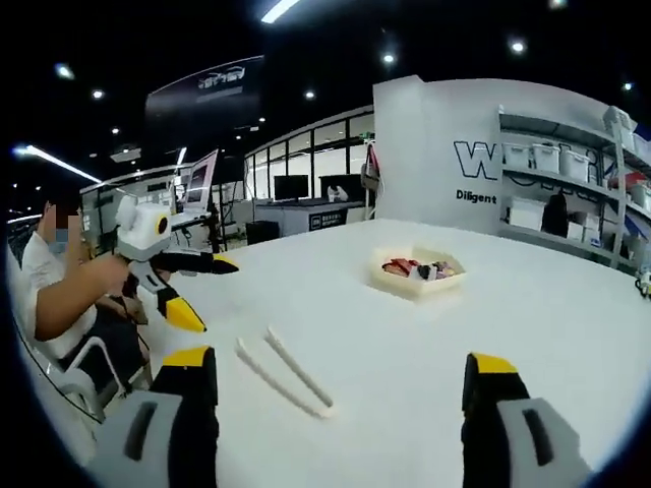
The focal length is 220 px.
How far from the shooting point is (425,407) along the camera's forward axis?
150mm

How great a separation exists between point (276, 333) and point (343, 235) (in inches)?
23.76

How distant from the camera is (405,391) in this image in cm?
17.2

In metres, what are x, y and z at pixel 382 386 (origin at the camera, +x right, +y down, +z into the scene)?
(0.045, 0.129, 0.182)

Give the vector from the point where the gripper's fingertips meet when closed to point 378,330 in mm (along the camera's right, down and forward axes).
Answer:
(44, 44, 144)

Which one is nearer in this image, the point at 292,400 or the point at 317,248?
the point at 292,400

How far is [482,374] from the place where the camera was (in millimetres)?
67

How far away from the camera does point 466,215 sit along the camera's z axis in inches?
88.55

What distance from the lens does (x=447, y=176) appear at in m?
2.268

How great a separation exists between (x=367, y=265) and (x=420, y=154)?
7.801 ft

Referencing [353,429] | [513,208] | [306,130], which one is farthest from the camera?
[306,130]

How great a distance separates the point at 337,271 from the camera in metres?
0.474

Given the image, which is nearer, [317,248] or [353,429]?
[353,429]

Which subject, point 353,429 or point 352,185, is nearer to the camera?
point 353,429

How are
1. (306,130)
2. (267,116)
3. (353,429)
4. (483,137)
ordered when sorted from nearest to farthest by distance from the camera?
1. (353,429)
2. (483,137)
3. (267,116)
4. (306,130)

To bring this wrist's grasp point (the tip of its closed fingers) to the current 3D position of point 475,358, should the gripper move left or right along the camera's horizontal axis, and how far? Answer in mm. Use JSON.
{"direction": "right", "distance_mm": 57}

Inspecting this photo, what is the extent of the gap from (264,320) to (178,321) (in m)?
0.143

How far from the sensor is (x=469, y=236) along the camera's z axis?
81.8 centimetres

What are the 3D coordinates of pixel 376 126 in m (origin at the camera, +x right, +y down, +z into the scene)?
(0.529, -1.765, 2.477)

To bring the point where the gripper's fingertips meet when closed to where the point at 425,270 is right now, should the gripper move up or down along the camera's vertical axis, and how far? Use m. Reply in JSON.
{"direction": "up", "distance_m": 0.029}

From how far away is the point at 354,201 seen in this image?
267.4 cm

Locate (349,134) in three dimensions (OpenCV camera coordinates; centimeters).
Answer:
(21.7, -227.1, 351.1)

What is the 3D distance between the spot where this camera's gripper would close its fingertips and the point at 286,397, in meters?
0.109

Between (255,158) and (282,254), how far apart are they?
6.063 m

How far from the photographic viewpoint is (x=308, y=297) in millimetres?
367

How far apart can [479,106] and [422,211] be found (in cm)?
165.6

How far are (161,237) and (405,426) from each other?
0.344 metres
